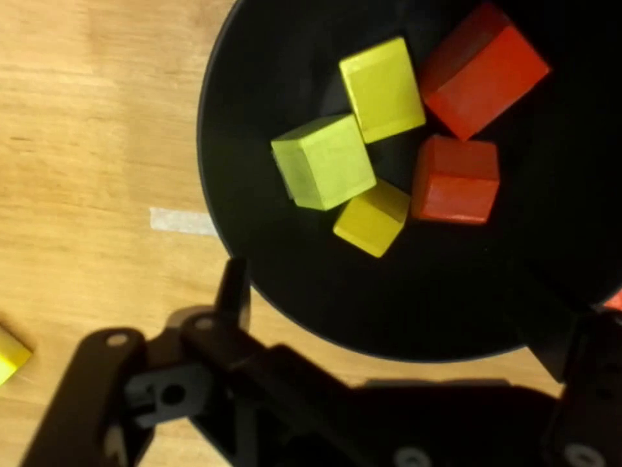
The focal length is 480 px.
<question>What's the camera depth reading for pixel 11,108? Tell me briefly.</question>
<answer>Roughly 249 millimeters.</answer>
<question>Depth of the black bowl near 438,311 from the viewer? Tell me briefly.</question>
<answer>Close to 219 millimeters.</answer>
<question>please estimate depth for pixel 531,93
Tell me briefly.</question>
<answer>211 millimeters, roughly.</answer>
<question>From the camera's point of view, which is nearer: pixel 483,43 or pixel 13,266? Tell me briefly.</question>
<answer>Pixel 483,43 is closer.</answer>
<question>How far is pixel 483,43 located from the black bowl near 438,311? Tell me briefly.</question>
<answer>Around 114 millimeters, point to point.</answer>
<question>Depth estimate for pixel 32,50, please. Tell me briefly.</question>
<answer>Maybe 235 millimeters.</answer>
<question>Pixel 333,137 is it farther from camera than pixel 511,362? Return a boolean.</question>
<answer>false</answer>
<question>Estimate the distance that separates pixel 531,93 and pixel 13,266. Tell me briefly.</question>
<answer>approx 301 millimeters</answer>
